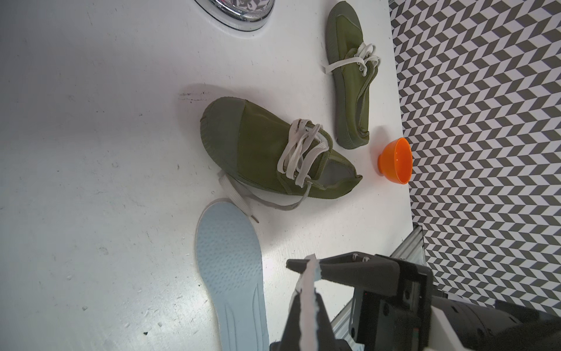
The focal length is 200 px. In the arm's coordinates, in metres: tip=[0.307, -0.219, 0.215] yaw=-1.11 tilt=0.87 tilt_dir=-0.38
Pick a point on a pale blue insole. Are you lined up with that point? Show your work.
Pale blue insole: pixel (308, 291)
Spot straight below the gripper: (189, 238)
Offset right in the image ≈ 0.001 m
Offset up in the image ≈ 0.004 m
Image right, in the arm's axes = (cos(yaw), sin(yaw)) = (cos(-1.11), sin(-1.11)) = (0.445, -0.896)
Image up, in the arm's axes = (-sin(yaw), cos(yaw)) = (0.896, 0.445)
Move = offset right × image right + offset up × image up = 0.001 × (0.445, -0.896) + 0.004 × (0.896, 0.445) = (0.004, 0.001) m
New position = tip + move = (0.307, -0.219) + (0.004, 0.001) = (0.311, -0.218) m
Length of the move = √(0.004² + 0.001²) = 0.004 m
Lined up (within 0.02 m)? 0.004 < 0.02, so yes
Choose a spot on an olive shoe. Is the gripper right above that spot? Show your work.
Olive shoe: pixel (266, 152)
Spot straight below the gripper: (189, 238)
Offset right in the image ≈ 0.065 m
Offset up in the image ≈ 0.094 m
Image right, in the arm's axes = (cos(yaw), sin(yaw)) = (cos(-1.11), sin(-1.11)) = (0.445, -0.896)
Image up, in the arm's axes = (-sin(yaw), cos(yaw)) = (0.896, 0.445)
Move = offset right × image right + offset up × image up = 0.065 × (0.445, -0.896) + 0.094 × (0.896, 0.445) = (0.113, -0.016) m
New position = tip + move = (0.307, -0.219) + (0.113, -0.016) = (0.420, -0.235) m
Length of the move = √(0.113² + (-0.016)²) = 0.114 m
Lined up (within 0.02 m)? 0.114 ≥ 0.02, so no
